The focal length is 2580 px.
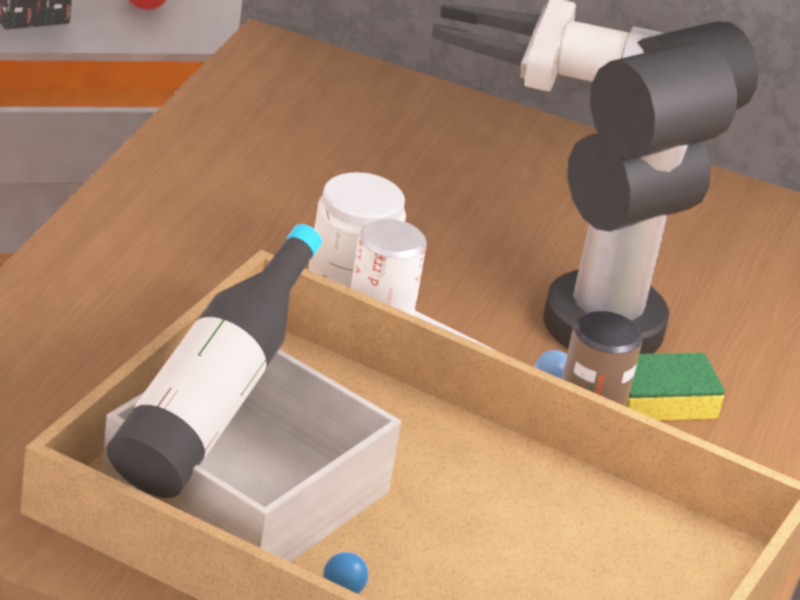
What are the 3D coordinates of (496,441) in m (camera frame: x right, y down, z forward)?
(0.092, 0.135, 2.465)

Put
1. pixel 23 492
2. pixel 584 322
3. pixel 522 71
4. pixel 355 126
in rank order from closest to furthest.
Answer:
pixel 23 492
pixel 584 322
pixel 522 71
pixel 355 126

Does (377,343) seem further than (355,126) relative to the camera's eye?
No

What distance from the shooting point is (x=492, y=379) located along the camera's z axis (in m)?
2.466

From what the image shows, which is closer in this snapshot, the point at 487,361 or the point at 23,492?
the point at 23,492

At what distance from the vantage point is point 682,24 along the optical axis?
113.52 inches

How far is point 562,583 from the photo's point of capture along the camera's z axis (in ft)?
7.569

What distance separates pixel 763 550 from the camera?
7.832 feet

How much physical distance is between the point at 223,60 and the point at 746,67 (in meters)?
0.641

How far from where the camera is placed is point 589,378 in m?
2.433

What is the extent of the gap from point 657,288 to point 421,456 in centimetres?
42.4

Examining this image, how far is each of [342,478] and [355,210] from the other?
14.43 inches

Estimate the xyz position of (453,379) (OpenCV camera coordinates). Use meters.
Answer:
(0.052, 0.077, 2.489)

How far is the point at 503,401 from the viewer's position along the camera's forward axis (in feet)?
8.108

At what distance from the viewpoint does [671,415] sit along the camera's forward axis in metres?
2.533

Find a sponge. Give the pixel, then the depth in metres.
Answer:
(676, 387), 2.525 metres

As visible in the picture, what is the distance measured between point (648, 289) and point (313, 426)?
416mm

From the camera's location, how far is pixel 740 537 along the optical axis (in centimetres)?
239.8
